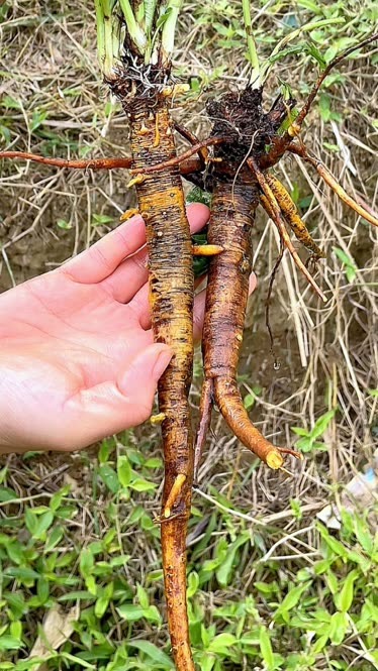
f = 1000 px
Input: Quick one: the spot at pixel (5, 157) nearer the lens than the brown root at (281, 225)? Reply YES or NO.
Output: NO
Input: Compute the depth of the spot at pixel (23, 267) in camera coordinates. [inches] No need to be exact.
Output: 29 inches or so.
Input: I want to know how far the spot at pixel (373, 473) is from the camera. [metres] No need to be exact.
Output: 0.70 metres.
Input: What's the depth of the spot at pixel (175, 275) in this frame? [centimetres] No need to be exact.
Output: The camera is 55 centimetres from the spot at pixel (175, 275).
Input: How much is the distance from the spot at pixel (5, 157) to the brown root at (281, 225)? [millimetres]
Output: Straight line: 255 millimetres.
